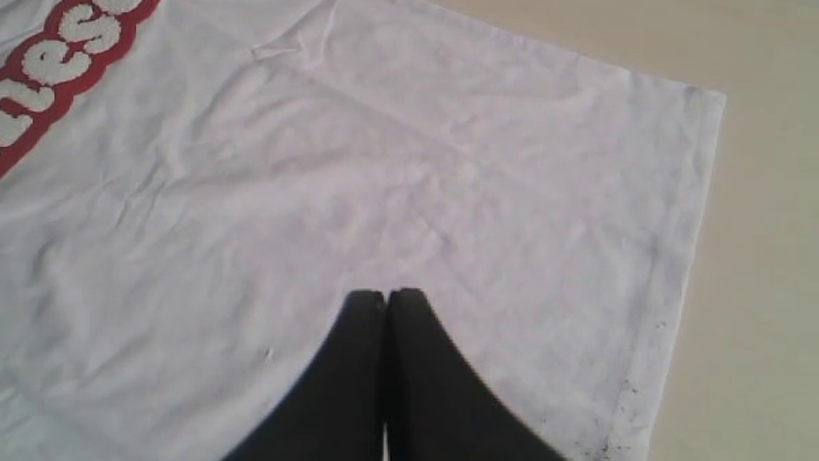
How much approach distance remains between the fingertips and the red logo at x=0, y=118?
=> 324 mm
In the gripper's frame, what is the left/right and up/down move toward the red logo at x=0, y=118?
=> 246 mm left and 59 mm down
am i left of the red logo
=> no
